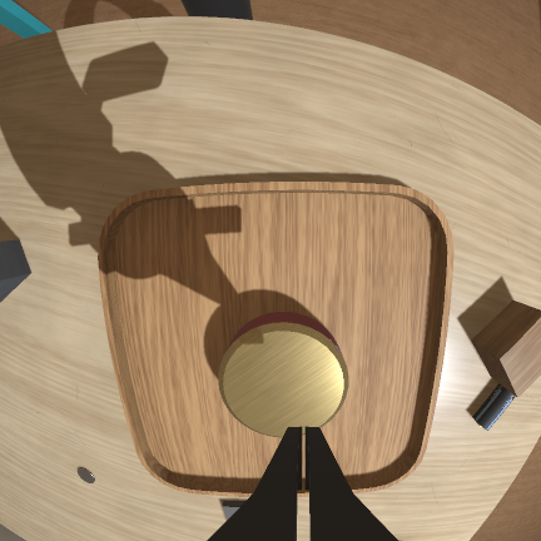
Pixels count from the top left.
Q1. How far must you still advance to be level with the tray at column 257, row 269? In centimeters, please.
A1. about 8.7 cm

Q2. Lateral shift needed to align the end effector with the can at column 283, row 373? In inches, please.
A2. 0.5 in to the left

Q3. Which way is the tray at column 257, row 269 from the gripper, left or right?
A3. left

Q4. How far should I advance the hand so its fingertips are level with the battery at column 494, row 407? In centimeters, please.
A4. about 8.5 cm

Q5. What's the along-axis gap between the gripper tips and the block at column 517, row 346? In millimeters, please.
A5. about 58 mm

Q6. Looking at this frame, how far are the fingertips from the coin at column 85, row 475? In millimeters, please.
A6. about 293 mm

